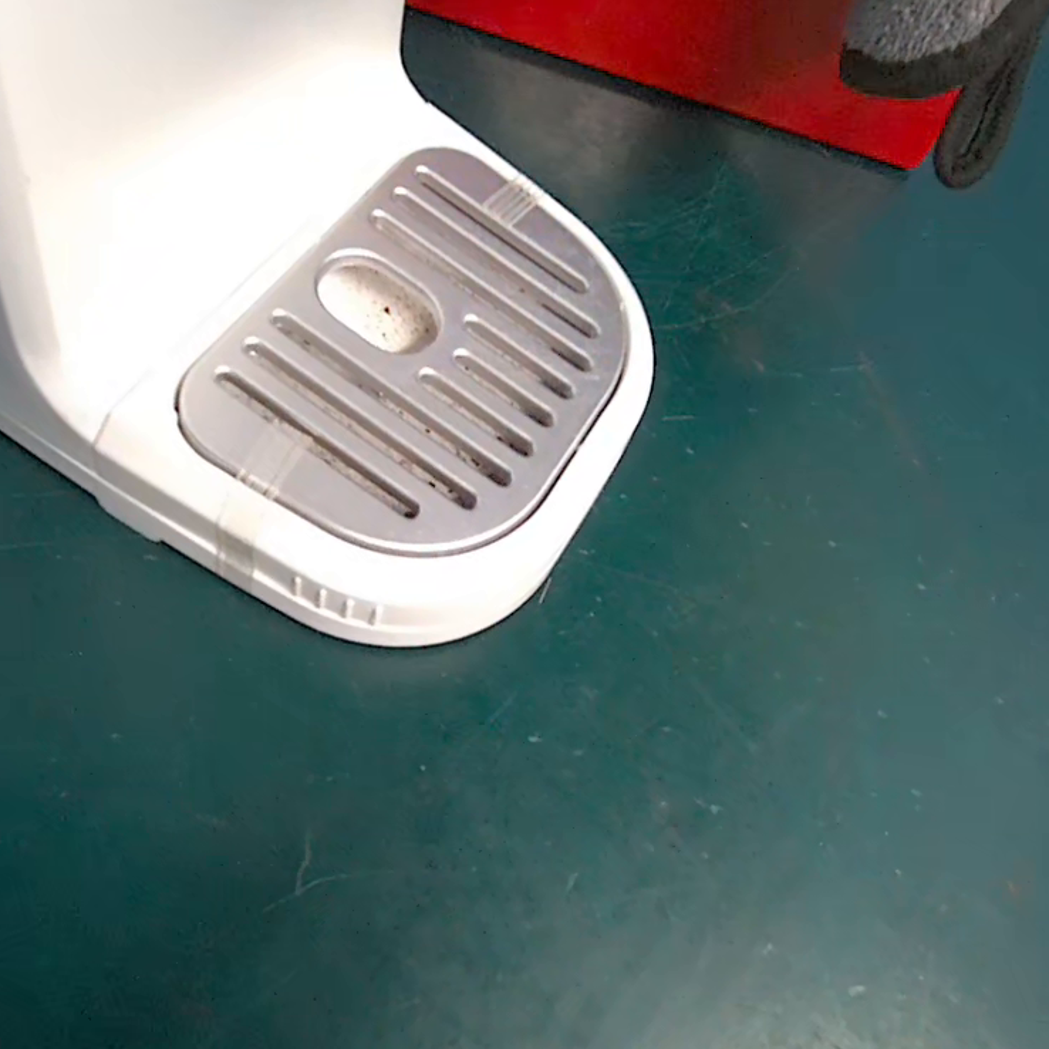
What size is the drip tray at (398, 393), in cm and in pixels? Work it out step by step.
Real span ≈ 6.6 cm
Opposite edges: (301, 262), (549, 487)
Apparent span = √((549 - 301)² + (487 - 262)²) = 335 px
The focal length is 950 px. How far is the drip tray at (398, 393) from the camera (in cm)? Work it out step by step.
Depth = focal length · real span / apparent span = 950 · 6.6 / 335 = 18.7 cm
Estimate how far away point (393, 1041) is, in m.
0.161
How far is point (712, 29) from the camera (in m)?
0.258
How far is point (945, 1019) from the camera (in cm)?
18.7
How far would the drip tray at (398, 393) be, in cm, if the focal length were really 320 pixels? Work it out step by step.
Depth = focal length · real span / apparent span = 320 · 6.6 / 335 = 6.3 cm
